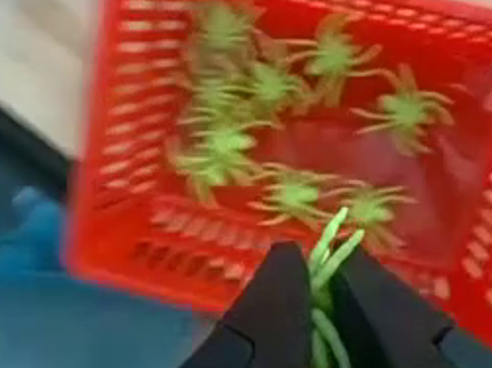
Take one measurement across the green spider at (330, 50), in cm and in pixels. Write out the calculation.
Real size ≈ 2.2 cm
Endpoints: (315, 32), (353, 77)
Apparent size = √((353 - 315)² + (77 - 32)²) = 59 px
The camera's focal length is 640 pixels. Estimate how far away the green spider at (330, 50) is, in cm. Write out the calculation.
Distance = focal length × real size / apparent size = 640 × 2.2 / 59 = 23.9 cm
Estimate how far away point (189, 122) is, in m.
0.254
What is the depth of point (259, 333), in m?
0.072
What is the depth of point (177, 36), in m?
0.240
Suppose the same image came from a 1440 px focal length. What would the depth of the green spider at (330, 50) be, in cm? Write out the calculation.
Distance = focal length × real size / apparent size = 1440 × 2.2 / 59 = 53.7 cm
